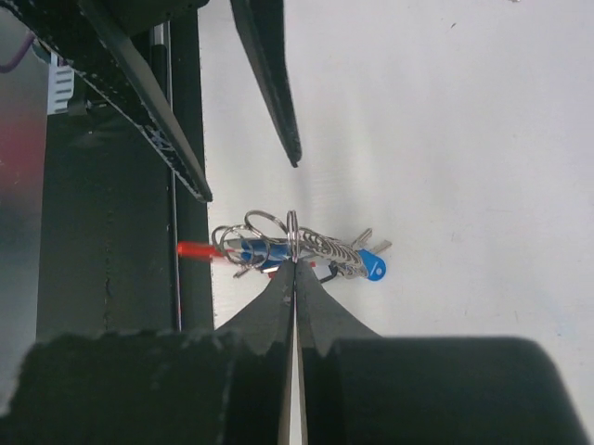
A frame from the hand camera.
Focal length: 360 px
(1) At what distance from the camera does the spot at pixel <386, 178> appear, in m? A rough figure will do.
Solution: 0.35m
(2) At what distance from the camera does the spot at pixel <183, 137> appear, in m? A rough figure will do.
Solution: 0.13m
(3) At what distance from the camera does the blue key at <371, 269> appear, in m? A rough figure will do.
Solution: 0.31m
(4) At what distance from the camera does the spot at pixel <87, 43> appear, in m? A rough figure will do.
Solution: 0.11m
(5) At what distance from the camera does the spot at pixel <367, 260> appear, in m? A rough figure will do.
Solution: 0.31m
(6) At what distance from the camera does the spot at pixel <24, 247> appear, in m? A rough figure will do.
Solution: 0.35m
